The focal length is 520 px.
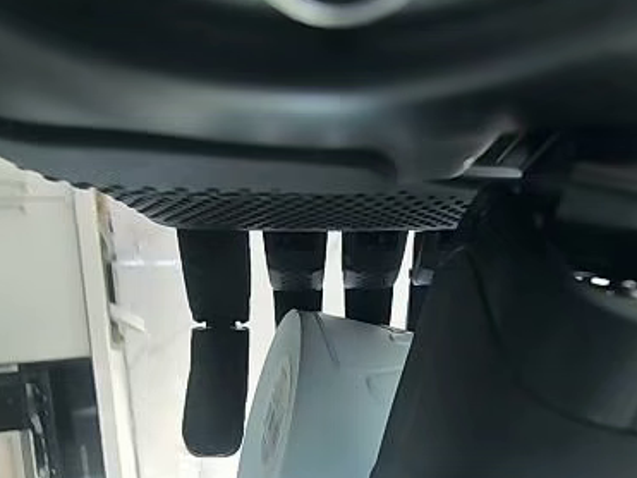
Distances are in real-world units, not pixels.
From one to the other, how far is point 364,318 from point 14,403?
44.63 inches

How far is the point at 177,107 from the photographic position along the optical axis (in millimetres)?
55

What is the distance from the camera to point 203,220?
109 mm

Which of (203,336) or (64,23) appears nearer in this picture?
(64,23)

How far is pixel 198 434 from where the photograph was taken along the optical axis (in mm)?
144

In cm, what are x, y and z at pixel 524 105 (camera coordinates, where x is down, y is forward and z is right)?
(-1.3, 5.3, 2.0)

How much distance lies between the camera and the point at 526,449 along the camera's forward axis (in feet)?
0.18

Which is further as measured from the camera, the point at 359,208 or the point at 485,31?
the point at 359,208

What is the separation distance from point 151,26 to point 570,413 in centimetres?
5.5

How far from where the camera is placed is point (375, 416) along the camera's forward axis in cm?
10.4

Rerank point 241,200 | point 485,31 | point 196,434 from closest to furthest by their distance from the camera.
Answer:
point 485,31, point 241,200, point 196,434

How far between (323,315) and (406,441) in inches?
2.54

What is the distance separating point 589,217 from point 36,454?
1.39 meters

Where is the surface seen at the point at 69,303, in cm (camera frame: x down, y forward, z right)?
(15.7, 125.5, -59.5)

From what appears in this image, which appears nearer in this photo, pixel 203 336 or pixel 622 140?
pixel 622 140

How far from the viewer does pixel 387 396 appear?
0.353 ft

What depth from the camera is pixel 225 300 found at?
14.7cm

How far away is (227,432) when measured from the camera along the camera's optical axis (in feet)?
0.47

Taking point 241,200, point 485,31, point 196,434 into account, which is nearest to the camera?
point 485,31

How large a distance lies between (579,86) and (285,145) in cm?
2.9

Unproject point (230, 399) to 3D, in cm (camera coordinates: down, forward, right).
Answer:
(4.6, 14.6, -2.6)

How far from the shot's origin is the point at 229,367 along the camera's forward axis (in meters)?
0.15

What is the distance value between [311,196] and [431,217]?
0.03 meters
